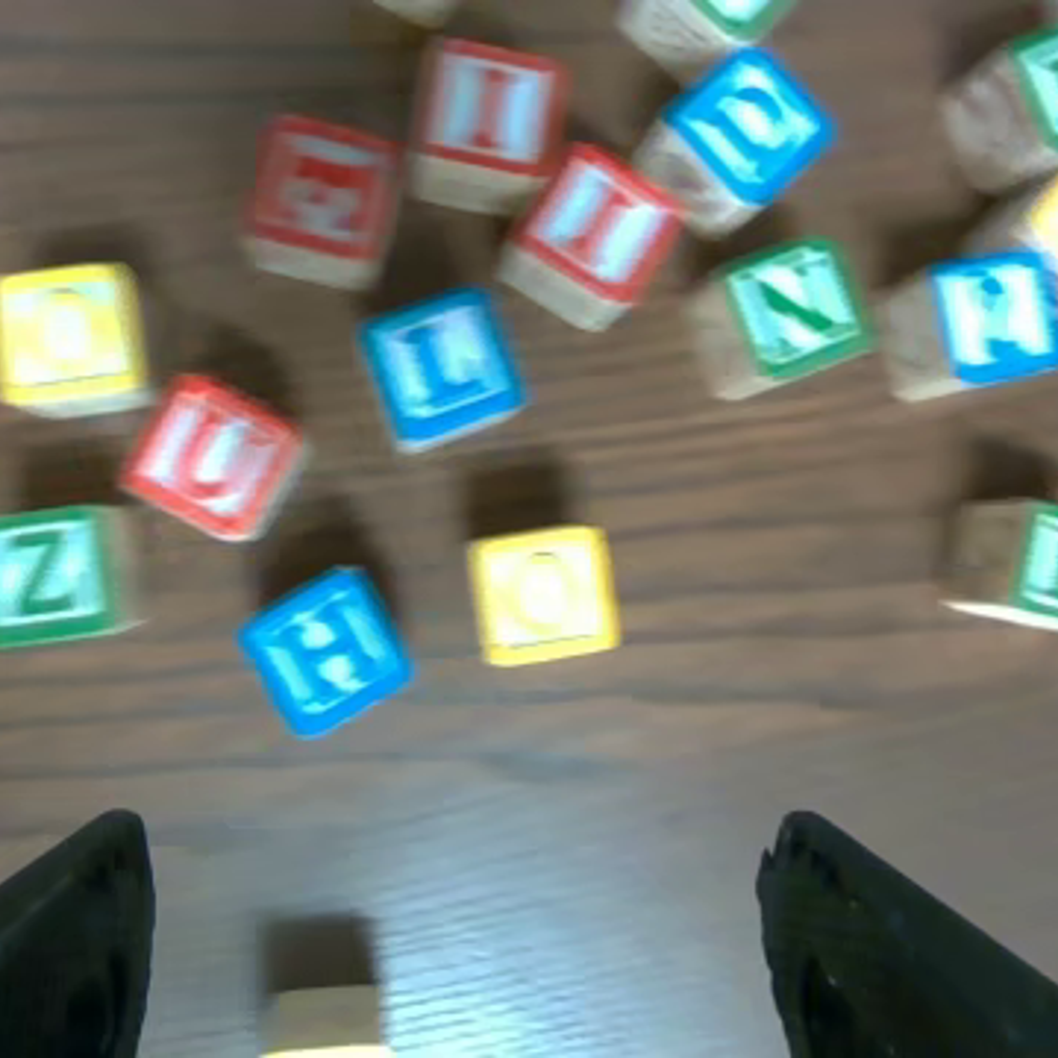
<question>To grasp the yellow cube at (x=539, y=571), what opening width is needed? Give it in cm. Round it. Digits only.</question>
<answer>3</answer>
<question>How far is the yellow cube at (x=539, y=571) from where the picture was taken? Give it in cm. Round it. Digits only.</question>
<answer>23</answer>
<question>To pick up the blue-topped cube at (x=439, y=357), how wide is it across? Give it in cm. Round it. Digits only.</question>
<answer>3</answer>
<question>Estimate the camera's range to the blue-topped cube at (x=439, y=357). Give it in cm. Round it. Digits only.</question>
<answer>23</answer>
